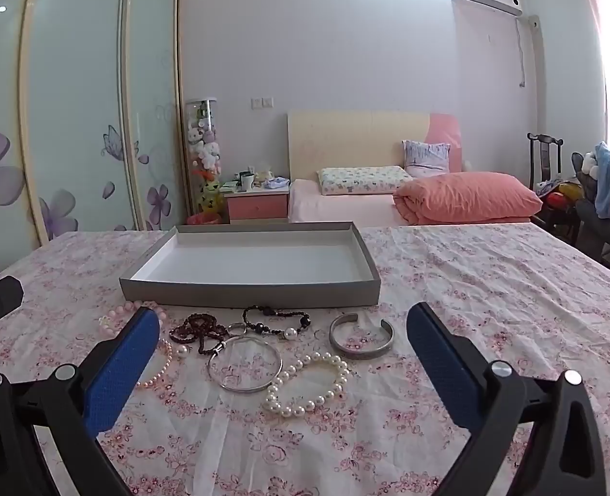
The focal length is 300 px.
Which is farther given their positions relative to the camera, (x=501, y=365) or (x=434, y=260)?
(x=434, y=260)

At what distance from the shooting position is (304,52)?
6.553 feet

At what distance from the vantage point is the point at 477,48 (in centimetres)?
194.5

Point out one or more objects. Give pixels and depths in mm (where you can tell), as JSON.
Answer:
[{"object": "silver ring bangle", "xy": [244, 365]}, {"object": "table", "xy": [502, 295], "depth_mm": 332}, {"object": "black bead bracelet", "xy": [277, 321]}, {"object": "white pearl bracelet", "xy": [309, 384]}, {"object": "shallow grey box", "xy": [251, 292], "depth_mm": 330}, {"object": "silver cuff", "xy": [362, 333], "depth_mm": 299}]

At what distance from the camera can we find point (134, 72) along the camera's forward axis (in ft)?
4.459

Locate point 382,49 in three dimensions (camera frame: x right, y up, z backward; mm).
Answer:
(666, 1598, -1986)

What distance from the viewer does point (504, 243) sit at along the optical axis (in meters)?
0.483

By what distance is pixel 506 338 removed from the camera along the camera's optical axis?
25.9 cm

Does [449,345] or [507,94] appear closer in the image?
[449,345]

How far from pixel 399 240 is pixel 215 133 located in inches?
83.57

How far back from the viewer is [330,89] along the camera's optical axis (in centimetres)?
211.9

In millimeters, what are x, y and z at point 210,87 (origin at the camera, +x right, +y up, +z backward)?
(-752, 1290, -2070)

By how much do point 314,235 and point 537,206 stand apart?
1303mm

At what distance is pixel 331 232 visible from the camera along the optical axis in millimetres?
517

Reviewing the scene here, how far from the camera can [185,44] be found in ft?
6.245

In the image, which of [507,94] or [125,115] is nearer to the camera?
[125,115]

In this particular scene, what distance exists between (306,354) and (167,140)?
7.042 ft

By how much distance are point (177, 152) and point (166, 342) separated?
7.311ft
